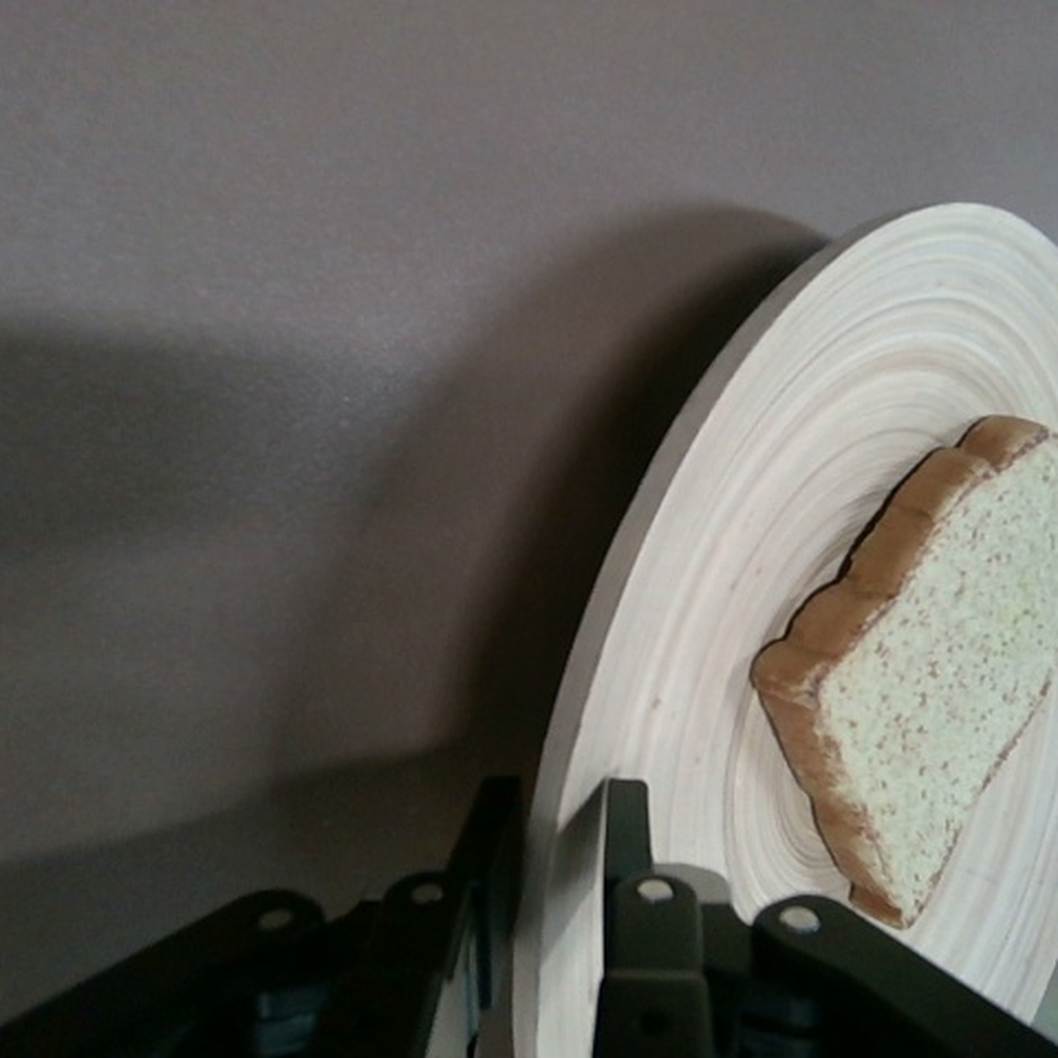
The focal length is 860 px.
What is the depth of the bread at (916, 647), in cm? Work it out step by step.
Real size ≈ 13.5 cm
Opposite edges: (817, 820), (1045, 427)
Size in pixels = √((1045 − 817)² + (820 − 427)²) = 454 px
Depth = focal length × real size / size in pixels = 860 × 13.5 / 454 = 25.6 cm
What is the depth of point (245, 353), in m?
0.137
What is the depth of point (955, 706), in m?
0.259
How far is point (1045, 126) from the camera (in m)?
0.345
